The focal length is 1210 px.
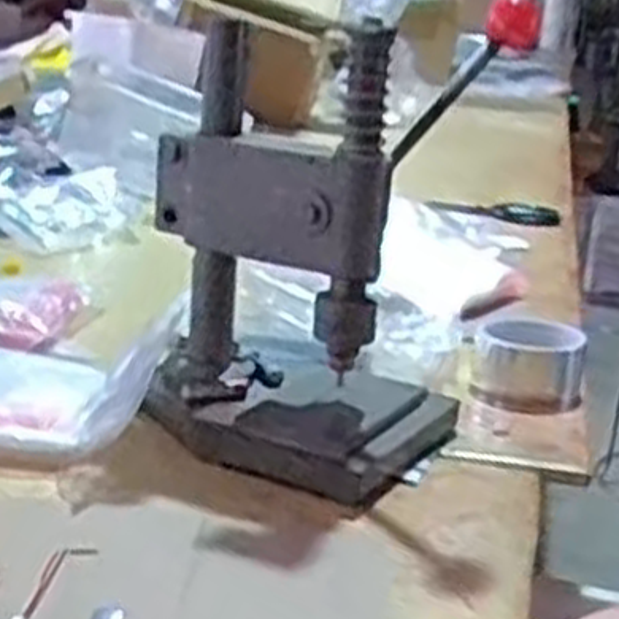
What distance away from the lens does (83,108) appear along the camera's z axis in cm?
163.8

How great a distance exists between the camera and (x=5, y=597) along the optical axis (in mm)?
645

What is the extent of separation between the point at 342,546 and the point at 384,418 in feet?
0.51

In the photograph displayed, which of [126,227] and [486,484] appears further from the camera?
[126,227]

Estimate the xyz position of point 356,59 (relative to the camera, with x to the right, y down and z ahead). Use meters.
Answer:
(0.031, -0.167, 0.821)

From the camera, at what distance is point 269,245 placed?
857mm

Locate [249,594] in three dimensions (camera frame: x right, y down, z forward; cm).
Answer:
(-3.4, 16.0, 67.6)

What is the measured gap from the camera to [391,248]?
130.6 cm

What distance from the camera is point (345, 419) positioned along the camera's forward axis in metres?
0.85

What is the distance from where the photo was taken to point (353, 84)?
812 millimetres

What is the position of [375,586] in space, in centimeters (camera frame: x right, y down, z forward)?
(3.8, 16.1, 69.8)

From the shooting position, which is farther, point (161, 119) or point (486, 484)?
point (161, 119)

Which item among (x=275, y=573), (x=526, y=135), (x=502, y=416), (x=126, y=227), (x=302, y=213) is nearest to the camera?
(x=275, y=573)

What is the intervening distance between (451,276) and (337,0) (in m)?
1.26

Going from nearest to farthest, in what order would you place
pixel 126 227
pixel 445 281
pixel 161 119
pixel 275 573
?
pixel 275 573
pixel 445 281
pixel 126 227
pixel 161 119

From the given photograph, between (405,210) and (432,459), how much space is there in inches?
20.13

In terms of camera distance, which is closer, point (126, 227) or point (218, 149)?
point (218, 149)

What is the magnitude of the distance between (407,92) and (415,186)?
13.88 inches

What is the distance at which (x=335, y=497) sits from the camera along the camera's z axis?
0.79m

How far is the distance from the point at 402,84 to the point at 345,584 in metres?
1.96

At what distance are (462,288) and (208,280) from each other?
0.49 meters

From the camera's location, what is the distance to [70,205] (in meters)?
1.46

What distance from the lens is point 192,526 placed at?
75.4 centimetres
